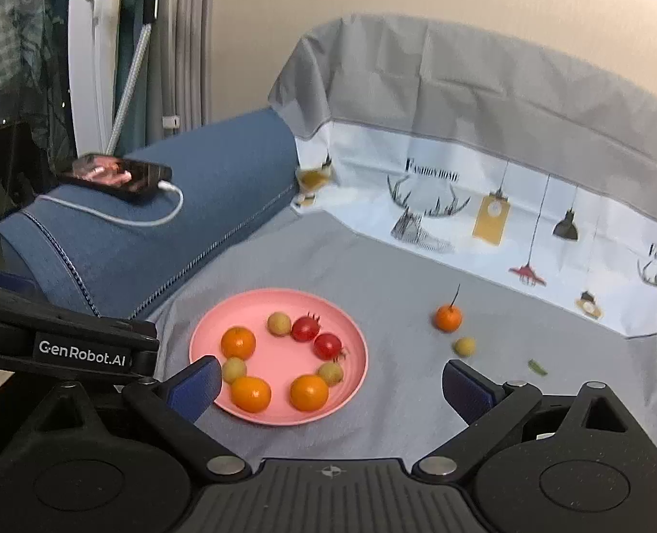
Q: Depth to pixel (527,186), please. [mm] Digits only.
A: 658
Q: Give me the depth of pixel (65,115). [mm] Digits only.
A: 1479
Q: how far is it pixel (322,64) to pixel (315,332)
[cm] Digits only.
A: 60.3
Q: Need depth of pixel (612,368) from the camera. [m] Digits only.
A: 0.422
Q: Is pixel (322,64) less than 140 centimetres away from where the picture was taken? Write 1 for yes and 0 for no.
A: 1
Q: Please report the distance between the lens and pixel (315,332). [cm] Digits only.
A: 43.1
